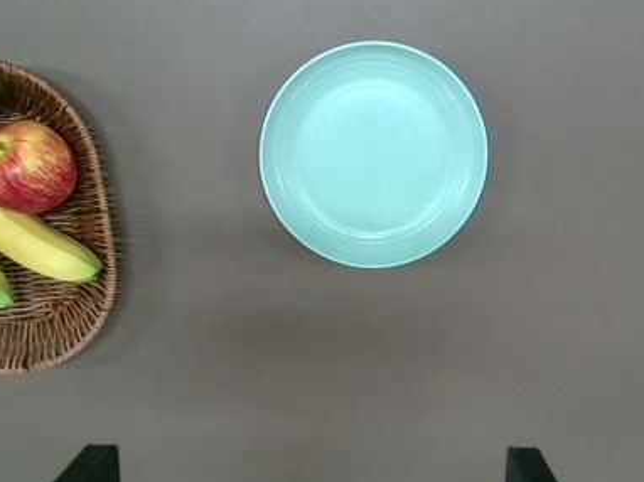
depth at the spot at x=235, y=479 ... 671 millimeters.
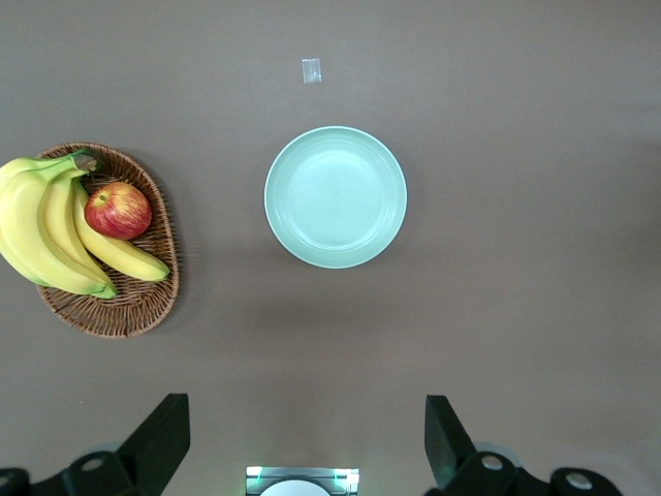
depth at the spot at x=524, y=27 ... 532 millimeters.
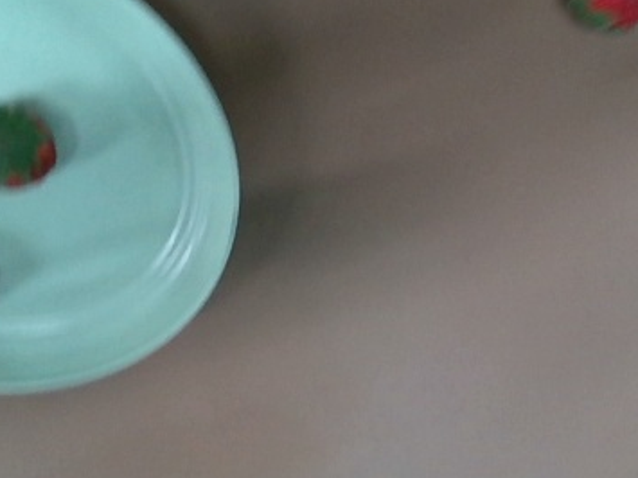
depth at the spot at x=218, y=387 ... 373 millimeters.
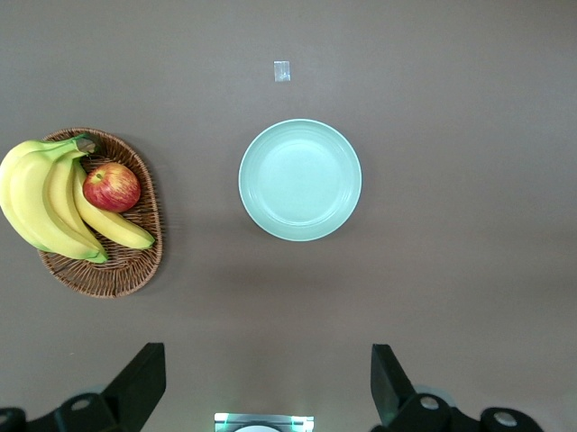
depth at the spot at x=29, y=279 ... 615 millimeters.
